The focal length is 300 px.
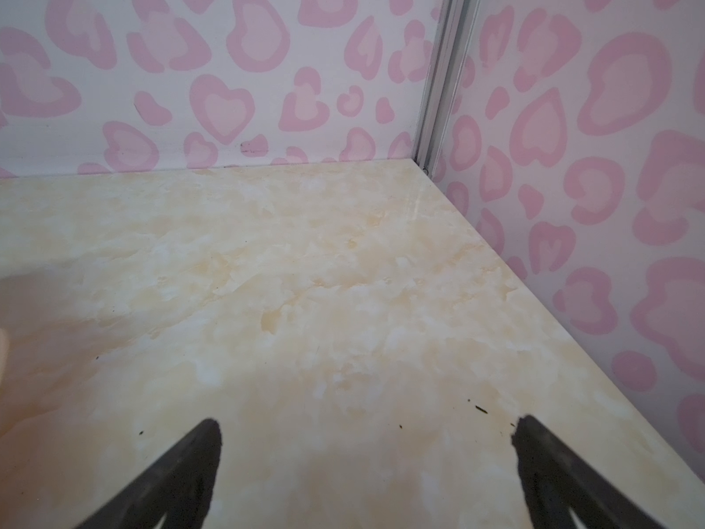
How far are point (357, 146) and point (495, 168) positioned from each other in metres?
0.207

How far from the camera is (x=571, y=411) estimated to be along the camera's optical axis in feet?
0.655

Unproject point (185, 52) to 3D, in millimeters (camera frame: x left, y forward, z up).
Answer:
(185, 340, 222)

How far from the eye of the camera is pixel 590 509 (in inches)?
2.39

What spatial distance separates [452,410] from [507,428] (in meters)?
0.036

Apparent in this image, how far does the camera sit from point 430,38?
15.72 inches

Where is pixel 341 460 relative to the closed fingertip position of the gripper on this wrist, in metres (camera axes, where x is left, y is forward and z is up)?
(0.009, 0.076, -0.055)

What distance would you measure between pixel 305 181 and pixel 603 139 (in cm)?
31.4

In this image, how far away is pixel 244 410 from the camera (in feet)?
0.609

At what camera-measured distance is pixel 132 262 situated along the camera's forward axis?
26.4cm

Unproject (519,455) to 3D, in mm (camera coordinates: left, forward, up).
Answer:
(-51, 88, -54)

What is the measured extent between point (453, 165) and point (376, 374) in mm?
356

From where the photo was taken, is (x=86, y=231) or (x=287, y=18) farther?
(x=287, y=18)

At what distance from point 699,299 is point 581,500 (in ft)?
0.856

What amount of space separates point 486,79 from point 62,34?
0.461m

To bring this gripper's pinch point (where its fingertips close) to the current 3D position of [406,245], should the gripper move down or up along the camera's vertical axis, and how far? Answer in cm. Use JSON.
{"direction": "up", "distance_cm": 6.9}

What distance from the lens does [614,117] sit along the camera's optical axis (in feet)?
0.814

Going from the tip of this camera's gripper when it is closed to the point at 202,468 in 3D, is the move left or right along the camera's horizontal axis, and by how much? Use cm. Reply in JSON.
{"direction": "left", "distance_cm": 4.5}

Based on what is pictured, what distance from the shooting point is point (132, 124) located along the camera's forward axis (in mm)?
368

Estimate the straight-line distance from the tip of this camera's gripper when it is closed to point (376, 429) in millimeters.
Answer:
101

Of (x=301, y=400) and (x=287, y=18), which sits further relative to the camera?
(x=287, y=18)

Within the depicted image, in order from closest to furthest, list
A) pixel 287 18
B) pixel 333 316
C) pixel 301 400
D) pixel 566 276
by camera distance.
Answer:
pixel 301 400 < pixel 333 316 < pixel 566 276 < pixel 287 18

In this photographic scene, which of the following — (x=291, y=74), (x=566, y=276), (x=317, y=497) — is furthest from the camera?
(x=291, y=74)

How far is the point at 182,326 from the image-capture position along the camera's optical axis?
0.735ft

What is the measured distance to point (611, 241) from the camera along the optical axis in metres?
0.263

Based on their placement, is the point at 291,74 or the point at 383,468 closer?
the point at 383,468

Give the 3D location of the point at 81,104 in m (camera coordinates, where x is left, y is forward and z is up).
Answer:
(0.298, 0.342, 0.166)
